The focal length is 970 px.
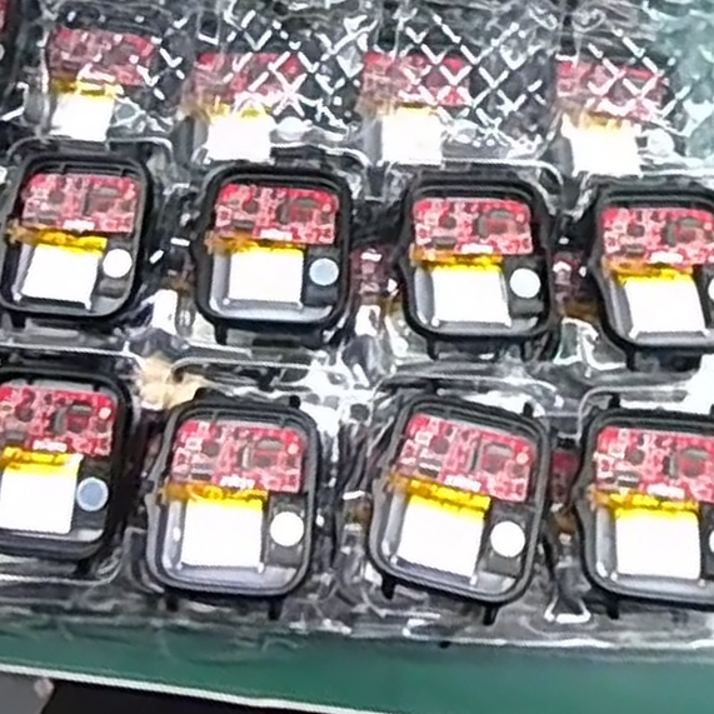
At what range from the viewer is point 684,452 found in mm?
234

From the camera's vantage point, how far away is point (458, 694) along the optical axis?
0.936 feet

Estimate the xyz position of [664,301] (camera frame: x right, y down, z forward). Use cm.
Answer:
(7.6, -1.5, 24.4)

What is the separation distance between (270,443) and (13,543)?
0.215 ft

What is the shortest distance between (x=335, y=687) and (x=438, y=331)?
0.106 m

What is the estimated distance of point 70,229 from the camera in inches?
9.75

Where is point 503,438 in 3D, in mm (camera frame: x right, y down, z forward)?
(34, 18, 236)

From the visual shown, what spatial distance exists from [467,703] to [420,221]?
13.5 cm

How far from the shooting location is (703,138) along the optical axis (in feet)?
0.846

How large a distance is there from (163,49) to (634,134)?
132 mm

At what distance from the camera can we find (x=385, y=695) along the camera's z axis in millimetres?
282

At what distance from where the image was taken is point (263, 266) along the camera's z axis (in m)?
0.242

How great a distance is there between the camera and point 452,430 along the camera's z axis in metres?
0.237

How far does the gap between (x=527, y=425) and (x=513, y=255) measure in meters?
0.042

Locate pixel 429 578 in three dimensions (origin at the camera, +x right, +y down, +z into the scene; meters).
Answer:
(0.016, 0.048, 0.229)

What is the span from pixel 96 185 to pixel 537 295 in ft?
0.381

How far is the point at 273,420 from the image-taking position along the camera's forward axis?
23.9cm

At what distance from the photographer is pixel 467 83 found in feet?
0.851
